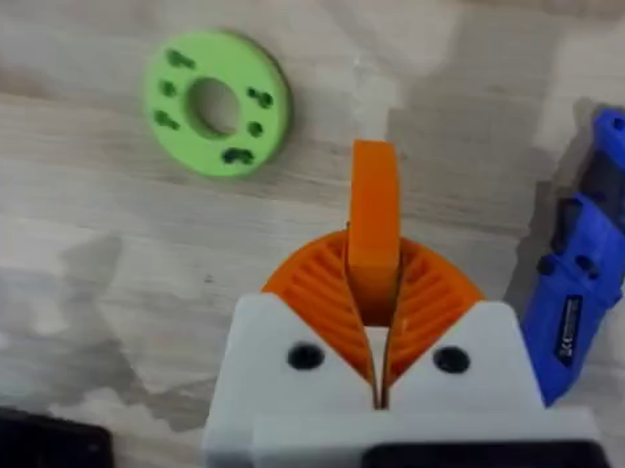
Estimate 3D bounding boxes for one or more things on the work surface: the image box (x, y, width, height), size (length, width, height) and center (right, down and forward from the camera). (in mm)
1. green plastic ring: [145, 32, 146, 144], [89, 86, 27], [-58, -81, 313] mm

